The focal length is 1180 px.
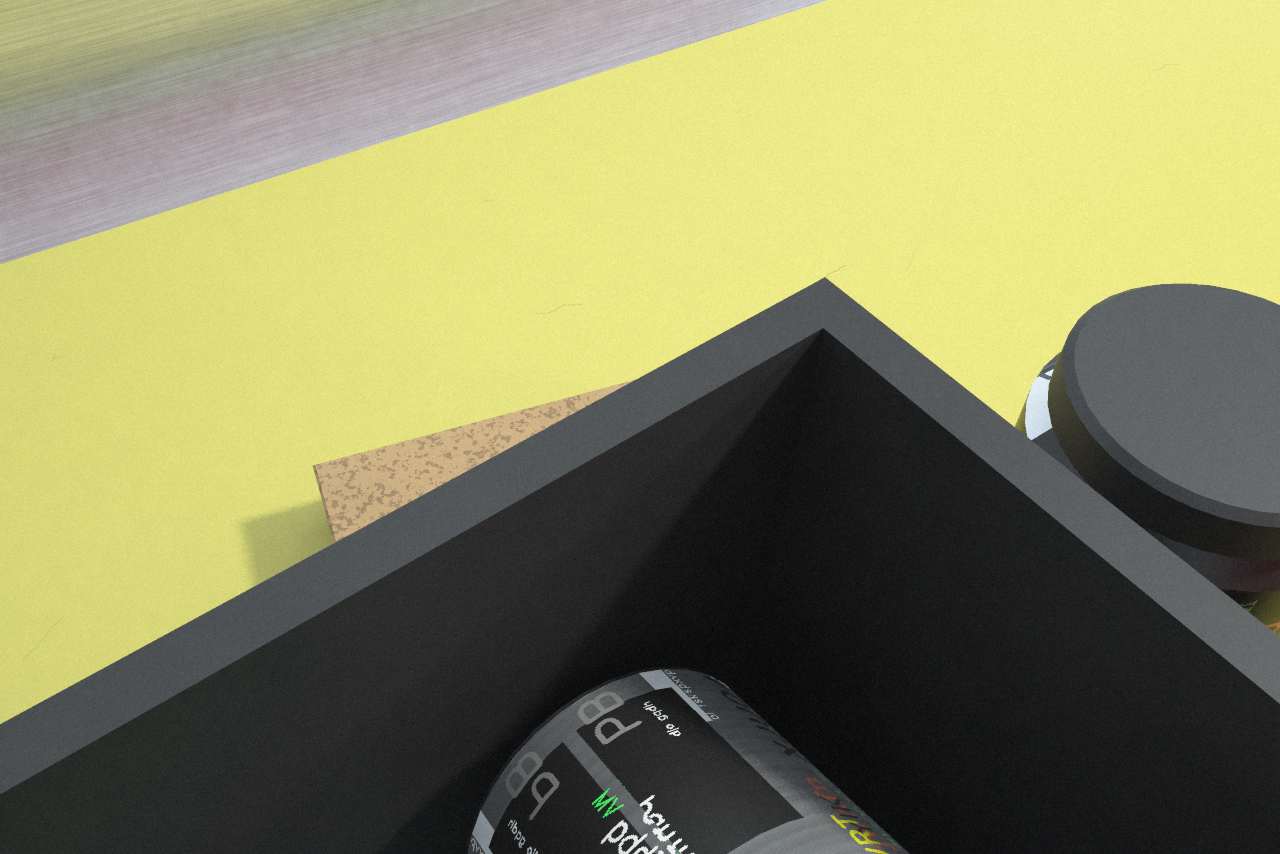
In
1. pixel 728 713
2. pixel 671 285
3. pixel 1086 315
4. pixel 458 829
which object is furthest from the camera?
pixel 671 285

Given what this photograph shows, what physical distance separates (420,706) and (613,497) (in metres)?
0.048

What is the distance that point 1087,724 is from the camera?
19.6cm

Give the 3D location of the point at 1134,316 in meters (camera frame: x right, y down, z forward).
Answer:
(0.112, -0.025, 0.267)

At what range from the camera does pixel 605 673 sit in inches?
9.41

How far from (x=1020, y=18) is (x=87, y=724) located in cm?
57.9

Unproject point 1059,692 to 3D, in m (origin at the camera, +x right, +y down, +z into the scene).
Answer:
(0.070, 0.045, 0.198)

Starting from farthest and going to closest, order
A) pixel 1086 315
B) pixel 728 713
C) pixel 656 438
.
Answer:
pixel 1086 315 > pixel 728 713 > pixel 656 438

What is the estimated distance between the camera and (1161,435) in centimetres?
24.4

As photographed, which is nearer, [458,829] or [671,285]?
[458,829]

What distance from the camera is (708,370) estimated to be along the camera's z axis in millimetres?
197

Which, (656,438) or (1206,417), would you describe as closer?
(656,438)

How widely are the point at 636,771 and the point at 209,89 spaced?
17.04 inches

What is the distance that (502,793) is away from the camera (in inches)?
8.27

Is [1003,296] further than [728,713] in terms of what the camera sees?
Yes

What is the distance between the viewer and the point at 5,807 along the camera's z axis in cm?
14.8

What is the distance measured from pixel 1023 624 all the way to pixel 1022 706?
2.0 centimetres

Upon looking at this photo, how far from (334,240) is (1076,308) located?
0.295 meters

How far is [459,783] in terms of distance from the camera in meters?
0.228

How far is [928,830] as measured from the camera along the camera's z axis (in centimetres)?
25.8

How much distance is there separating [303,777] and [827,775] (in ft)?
0.468

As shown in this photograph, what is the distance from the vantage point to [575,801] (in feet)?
0.654

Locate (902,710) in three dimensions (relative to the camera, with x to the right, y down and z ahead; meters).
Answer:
(0.054, 0.058, 0.243)
